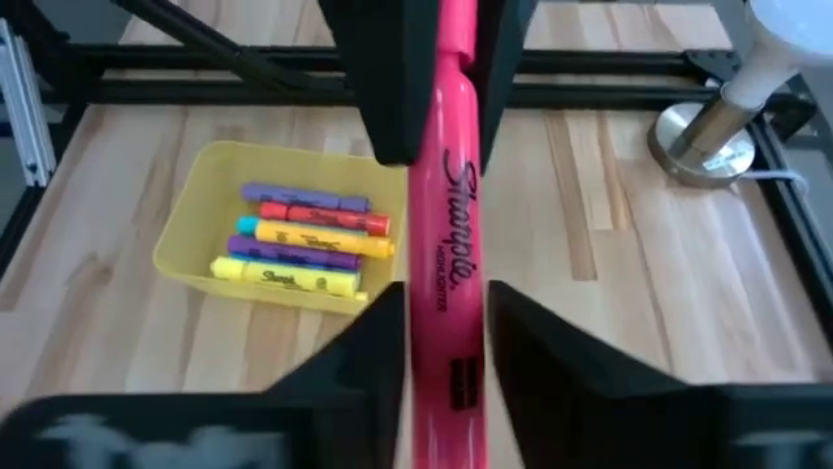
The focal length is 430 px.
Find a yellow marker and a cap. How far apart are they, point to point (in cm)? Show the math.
Yellow marker: pixel (293, 278), depth ≈ 34.6 cm
Cap: pixel (227, 267), depth ≈ 34.9 cm
Offset in the image plane ≈ 5.7 cm
Depth offset = 34.9 − 34.6 = 0.3 cm
Straight-line distance = √(offset in the image plane² + depth offset²) = √(5.7² + 0.3²) = 5.7 cm
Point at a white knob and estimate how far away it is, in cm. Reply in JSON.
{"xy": [790, 21], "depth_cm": 29.6}
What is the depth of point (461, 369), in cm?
9.1
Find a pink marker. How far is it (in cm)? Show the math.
Pixel: (444, 176)
Edge pixels: (410, 235), (479, 234)
Apparent size = √((479 − 410)² + (235 − 234)²) = 69 px
Real size ≈ 1.5 cm
Distance = focal length × real size / apparent size = 430 × 1.5 / 69 = 9.3 cm
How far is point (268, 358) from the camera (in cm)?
34.7
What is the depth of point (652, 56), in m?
0.481
